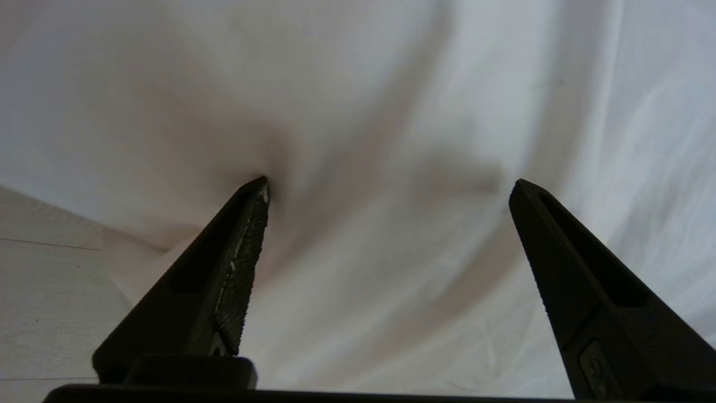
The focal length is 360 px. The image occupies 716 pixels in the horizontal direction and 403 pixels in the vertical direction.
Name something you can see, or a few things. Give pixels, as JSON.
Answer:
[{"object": "cloth", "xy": [392, 101]}]

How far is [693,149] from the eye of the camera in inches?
6.49

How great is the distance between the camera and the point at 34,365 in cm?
51.5

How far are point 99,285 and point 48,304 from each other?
0.063 metres

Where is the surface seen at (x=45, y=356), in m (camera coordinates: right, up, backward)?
(-0.450, -0.216, -0.520)

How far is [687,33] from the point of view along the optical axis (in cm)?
14.3

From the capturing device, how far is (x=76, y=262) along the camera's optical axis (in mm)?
534

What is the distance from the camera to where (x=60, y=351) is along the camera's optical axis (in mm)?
528

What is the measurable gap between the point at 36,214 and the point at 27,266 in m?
0.074

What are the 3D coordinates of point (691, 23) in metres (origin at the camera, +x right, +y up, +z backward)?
(0.133, 0.073, -0.144)

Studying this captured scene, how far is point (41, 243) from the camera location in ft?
1.685

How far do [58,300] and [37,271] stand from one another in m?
0.051

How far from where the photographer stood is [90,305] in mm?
543

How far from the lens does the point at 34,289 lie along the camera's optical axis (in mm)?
512
